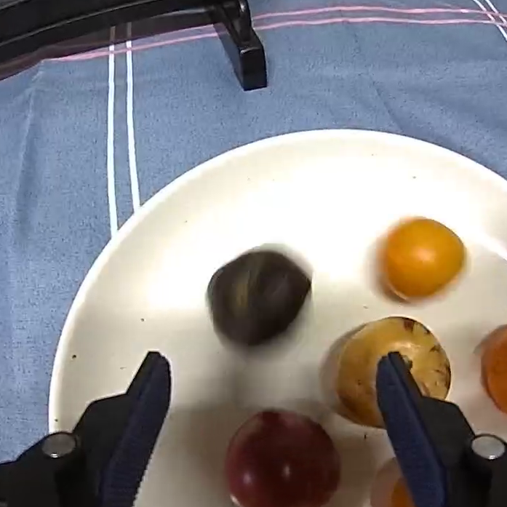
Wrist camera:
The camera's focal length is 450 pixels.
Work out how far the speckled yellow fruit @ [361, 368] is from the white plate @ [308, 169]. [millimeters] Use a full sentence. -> Going straight from the speckled yellow fruit @ [361, 368] to the white plate @ [308, 169] covers 100 mm.
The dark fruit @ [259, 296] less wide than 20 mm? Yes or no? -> no
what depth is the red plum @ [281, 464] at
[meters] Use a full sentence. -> Along the camera's viewing axis, the red plum @ [281, 464] is 0.13 m out.
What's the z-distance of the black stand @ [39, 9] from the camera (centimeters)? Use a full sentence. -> Along the camera's viewing axis, the black stand @ [39, 9] is 25 cm out.
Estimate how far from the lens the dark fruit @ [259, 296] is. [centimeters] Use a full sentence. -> The estimated depth of the dark fruit @ [259, 296] from the camera is 16 cm.
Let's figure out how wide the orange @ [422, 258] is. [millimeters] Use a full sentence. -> The orange @ [422, 258] has a width of 40 mm.
